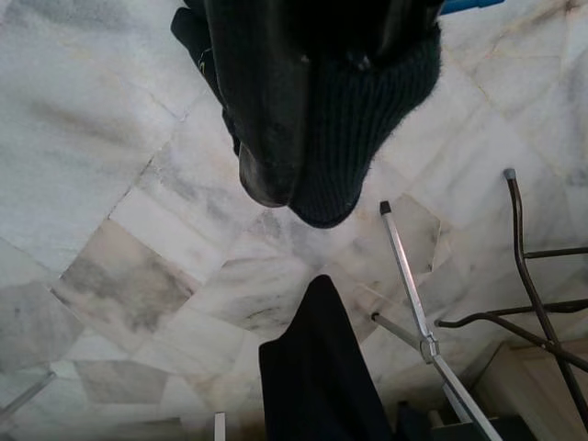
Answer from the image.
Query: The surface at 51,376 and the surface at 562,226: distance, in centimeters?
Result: 159.7 centimeters
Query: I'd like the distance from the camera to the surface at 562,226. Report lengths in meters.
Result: 1.093 meters
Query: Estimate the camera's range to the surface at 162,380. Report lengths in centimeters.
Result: 121.3 centimeters
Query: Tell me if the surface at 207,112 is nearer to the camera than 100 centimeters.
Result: yes
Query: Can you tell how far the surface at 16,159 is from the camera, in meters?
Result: 0.739 meters
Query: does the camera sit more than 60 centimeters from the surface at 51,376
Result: yes
